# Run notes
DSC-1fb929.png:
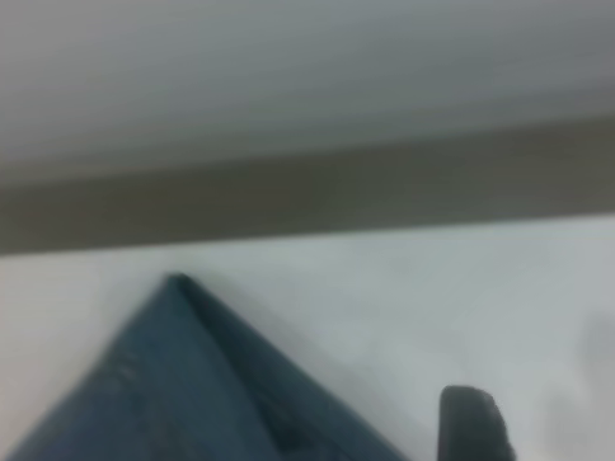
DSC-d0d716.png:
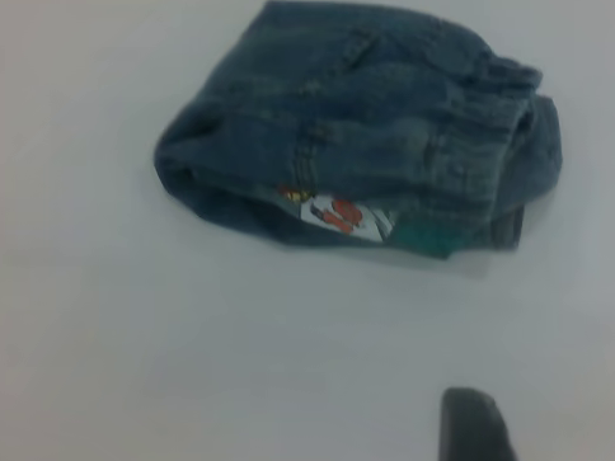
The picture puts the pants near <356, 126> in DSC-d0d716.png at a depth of 48.6 centimetres.
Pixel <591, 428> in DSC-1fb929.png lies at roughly 31.8 centimetres from the camera.
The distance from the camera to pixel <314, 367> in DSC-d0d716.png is 47.3 centimetres.
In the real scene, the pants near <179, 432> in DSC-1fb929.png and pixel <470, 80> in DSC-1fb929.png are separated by 21.9 centimetres, point to point.
